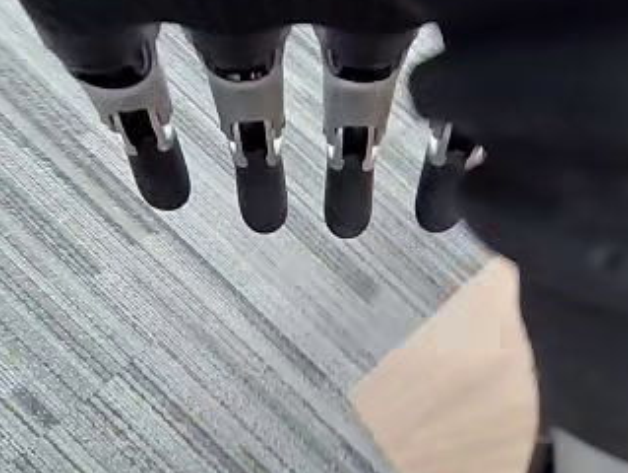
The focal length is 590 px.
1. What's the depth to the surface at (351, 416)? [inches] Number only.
23.1
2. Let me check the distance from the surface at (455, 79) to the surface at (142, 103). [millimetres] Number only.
111
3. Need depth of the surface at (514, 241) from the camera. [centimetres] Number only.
5.2
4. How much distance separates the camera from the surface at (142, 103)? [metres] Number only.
0.149
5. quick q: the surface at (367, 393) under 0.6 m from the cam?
yes
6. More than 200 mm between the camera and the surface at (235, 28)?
no
